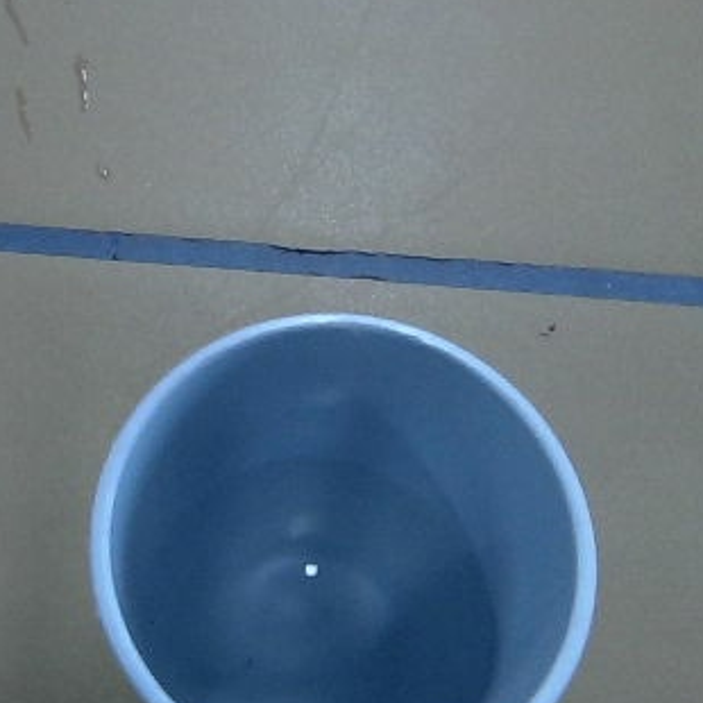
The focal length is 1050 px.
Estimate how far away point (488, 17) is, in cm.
36.3
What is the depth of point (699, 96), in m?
0.345
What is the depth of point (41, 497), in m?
0.279
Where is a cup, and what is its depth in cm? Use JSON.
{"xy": [345, 561], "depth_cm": 25.0}
